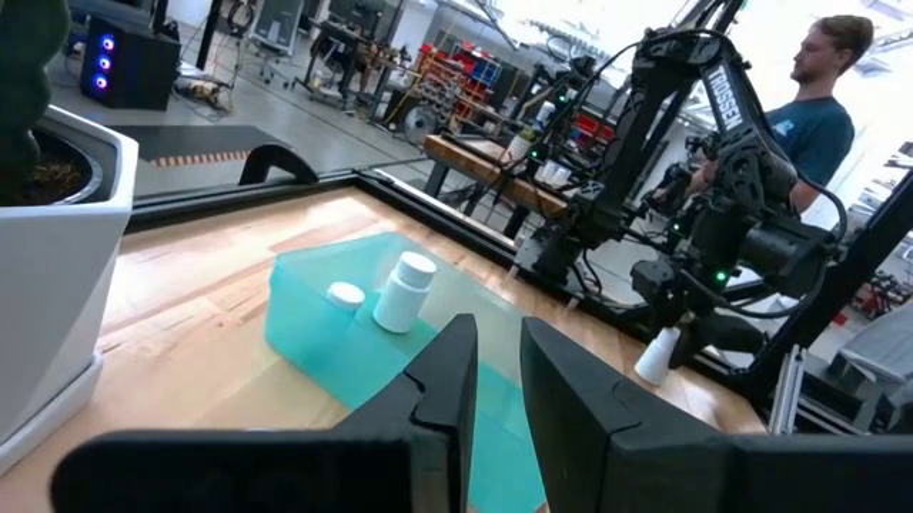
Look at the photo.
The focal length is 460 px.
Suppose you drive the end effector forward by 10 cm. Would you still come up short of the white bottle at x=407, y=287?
Yes
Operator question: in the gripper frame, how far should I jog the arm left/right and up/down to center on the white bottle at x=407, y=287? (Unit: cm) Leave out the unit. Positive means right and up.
(-6.0, -11.4)
